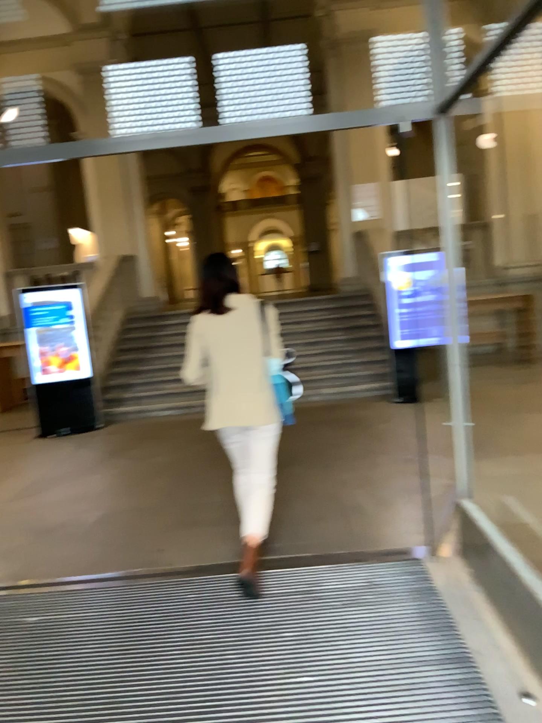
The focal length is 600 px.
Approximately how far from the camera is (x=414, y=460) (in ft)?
16.1

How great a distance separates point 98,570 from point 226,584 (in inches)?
32.2

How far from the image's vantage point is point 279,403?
3154 millimetres

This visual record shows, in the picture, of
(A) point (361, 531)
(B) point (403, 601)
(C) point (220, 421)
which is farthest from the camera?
(A) point (361, 531)

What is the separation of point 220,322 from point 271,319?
0.88 ft

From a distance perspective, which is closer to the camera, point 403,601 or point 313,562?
point 403,601

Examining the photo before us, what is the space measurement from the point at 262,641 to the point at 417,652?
66 cm

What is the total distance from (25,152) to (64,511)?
257cm

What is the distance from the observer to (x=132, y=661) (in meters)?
2.58

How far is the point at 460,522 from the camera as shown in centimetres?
308

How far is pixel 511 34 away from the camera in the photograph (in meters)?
2.12

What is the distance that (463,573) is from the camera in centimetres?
297

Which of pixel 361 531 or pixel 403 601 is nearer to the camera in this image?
pixel 403 601

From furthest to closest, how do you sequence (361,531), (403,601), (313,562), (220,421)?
(361,531)
(313,562)
(220,421)
(403,601)

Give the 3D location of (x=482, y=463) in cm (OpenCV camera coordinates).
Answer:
(155, 76, 445)

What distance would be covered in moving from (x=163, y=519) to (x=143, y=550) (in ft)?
1.55

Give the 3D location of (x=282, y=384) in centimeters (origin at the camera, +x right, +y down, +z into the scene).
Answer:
(5, 13, 317)

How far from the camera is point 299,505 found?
13.7 ft

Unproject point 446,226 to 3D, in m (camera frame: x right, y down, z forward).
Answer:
(0.92, -0.70, 3.19)

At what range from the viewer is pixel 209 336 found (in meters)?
3.13

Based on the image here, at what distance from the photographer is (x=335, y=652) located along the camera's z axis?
2.49m

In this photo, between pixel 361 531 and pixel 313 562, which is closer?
pixel 313 562

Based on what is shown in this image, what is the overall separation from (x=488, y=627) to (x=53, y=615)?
6.77 feet
